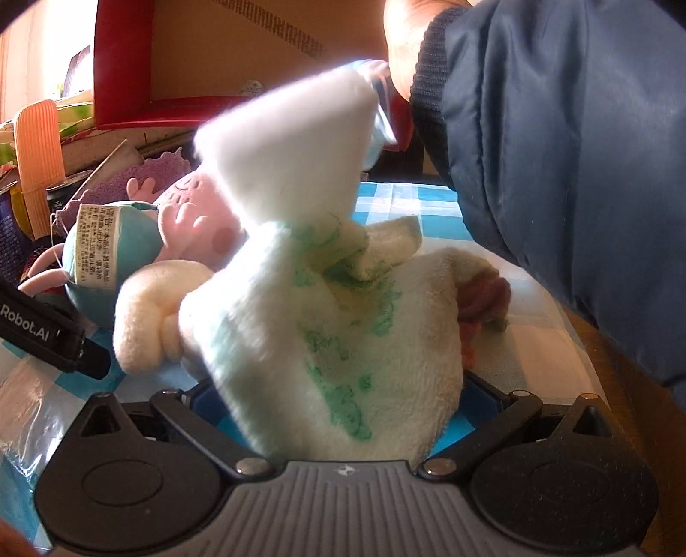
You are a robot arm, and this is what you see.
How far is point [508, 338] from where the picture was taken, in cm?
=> 17.2
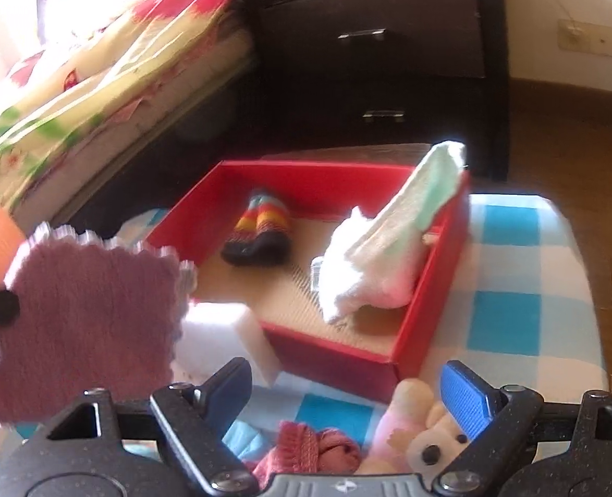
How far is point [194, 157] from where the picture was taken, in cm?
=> 70.4
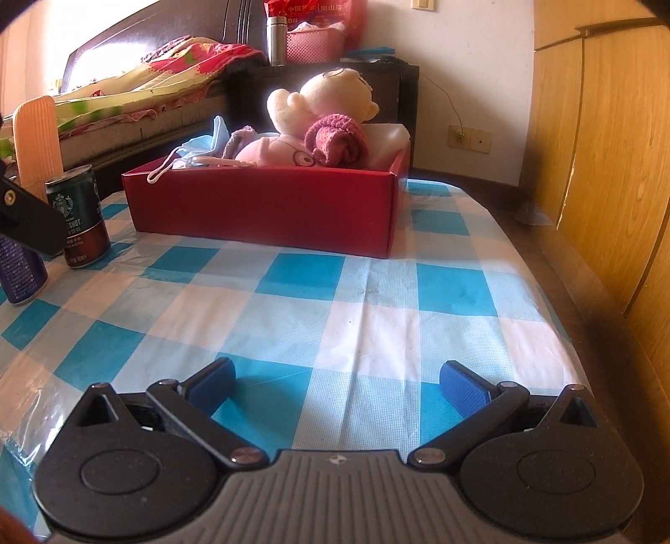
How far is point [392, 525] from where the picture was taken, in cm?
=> 3.9
